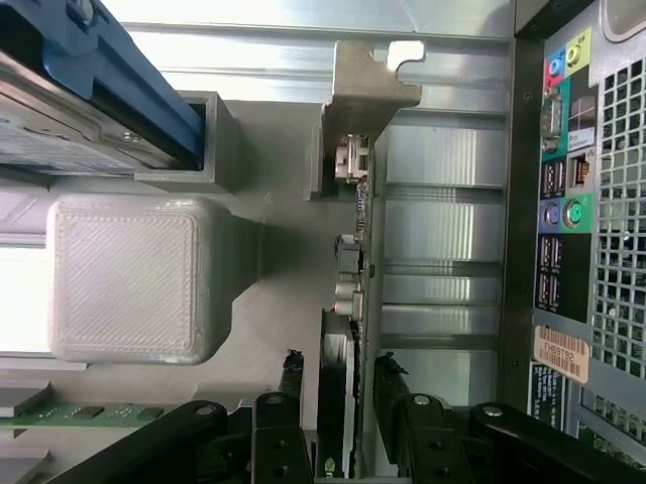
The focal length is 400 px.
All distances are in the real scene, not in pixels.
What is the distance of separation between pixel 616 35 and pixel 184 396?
249mm

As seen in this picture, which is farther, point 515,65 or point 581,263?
point 515,65

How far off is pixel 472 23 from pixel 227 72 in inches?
5.23

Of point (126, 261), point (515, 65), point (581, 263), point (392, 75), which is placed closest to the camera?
point (126, 261)

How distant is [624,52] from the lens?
146mm

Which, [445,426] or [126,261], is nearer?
[126,261]

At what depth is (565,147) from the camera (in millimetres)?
177

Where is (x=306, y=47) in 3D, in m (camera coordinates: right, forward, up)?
(-0.008, 0.209, 0.105)

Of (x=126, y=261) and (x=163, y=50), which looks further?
(x=163, y=50)

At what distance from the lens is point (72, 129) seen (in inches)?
4.32

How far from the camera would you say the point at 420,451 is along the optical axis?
0.080 meters

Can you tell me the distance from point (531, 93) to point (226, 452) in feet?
0.668

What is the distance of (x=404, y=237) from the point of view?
213mm

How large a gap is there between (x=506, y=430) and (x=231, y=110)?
18.4cm

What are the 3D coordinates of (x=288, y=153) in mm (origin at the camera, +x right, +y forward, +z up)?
(-18, 205, 48)

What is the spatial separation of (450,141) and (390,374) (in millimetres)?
135

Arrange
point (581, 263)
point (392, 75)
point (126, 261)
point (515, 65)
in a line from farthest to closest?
point (515, 65)
point (581, 263)
point (392, 75)
point (126, 261)

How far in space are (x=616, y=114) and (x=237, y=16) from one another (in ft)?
0.594

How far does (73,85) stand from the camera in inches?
3.19

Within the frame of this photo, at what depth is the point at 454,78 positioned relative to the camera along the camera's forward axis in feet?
0.693

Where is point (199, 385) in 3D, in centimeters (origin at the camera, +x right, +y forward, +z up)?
(-6.4, 20.5, -7.2)

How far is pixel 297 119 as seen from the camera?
8.10 inches

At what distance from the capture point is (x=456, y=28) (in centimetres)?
21.0
